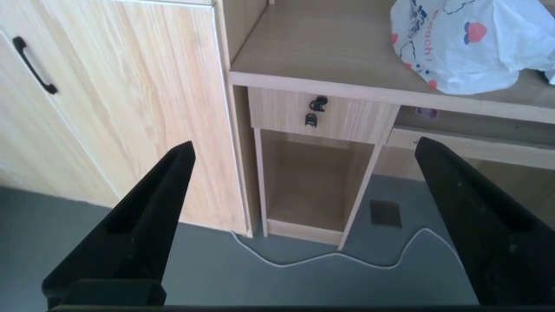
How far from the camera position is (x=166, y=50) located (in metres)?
0.49

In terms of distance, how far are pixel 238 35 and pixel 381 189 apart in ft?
2.71

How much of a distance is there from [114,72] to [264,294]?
703mm

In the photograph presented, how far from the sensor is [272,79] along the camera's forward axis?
0.49 metres

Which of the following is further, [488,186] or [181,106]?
[181,106]

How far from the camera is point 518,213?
0.276 ft

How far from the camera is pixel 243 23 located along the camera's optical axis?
1.759 feet

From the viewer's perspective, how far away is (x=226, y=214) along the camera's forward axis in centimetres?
83.8

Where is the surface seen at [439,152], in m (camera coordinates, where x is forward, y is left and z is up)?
(0.113, -0.063, 0.002)

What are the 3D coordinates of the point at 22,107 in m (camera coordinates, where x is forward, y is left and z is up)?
(0.657, 0.587, 0.112)

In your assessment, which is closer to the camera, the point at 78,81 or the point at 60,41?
the point at 60,41

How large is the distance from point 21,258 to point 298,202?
874 mm

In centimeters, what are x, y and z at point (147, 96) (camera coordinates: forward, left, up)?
(56.6, 25.8, 12.0)

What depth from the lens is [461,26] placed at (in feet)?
1.27

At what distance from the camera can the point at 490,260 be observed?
85mm

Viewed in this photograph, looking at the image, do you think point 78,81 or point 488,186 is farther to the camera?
point 78,81

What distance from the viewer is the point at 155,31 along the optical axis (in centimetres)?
46.7

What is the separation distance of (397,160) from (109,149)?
94.4 cm

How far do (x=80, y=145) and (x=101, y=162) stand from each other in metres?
0.07

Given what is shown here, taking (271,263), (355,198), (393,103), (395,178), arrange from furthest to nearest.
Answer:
1. (395,178)
2. (271,263)
3. (355,198)
4. (393,103)

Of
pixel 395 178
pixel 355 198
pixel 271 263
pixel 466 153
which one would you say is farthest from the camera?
pixel 395 178

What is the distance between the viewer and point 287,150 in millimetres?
1055

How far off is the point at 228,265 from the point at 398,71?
730 millimetres
